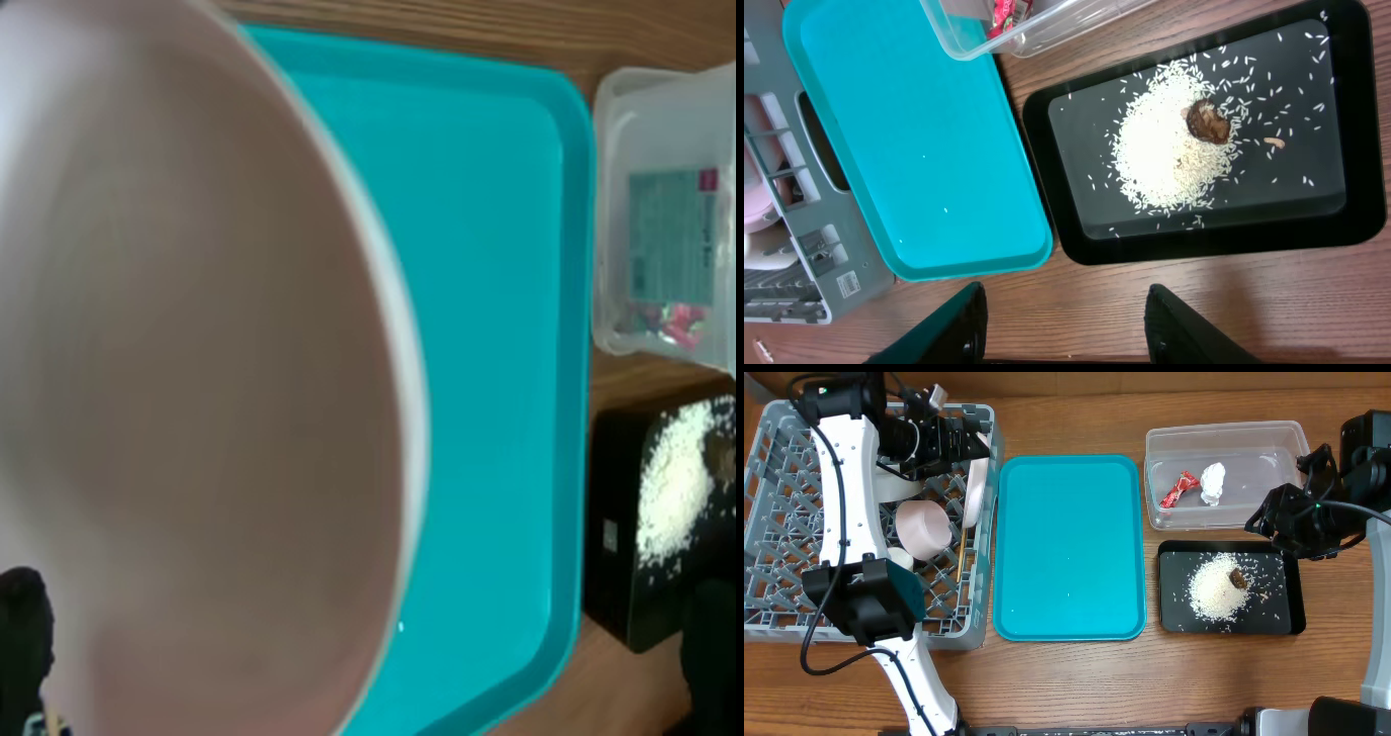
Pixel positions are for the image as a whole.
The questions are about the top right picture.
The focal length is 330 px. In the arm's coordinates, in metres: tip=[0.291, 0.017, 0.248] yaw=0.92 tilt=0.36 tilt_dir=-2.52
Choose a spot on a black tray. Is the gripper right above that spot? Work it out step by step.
Black tray: pixel (1351, 202)
Going straight down, the gripper lands at: (1153, 139)
Offset right in the picture ≈ 0.169 m
Offset up in the picture ≈ -0.041 m
Picture right, in the arm's axes = (cos(yaw), sin(yaw)) = (cos(0.92), sin(0.92)) = (0.606, 0.796)
Picture up, in the arm's axes = (-sin(yaw), cos(yaw)) = (-0.796, 0.606)
Move = offset right × picture right + offset up × picture up = 0.169 × (0.606, 0.796) + (-0.041) × (-0.796, 0.606) = (0.135, 0.110) m
Goal = tip + move = (0.291, 0.017) + (0.135, 0.110) = (0.426, 0.127) m
Distance to move = √(0.135² + 0.110²) = 0.174 m
Lined up (within 0.02 m)? 0.174 ≥ 0.02, so no
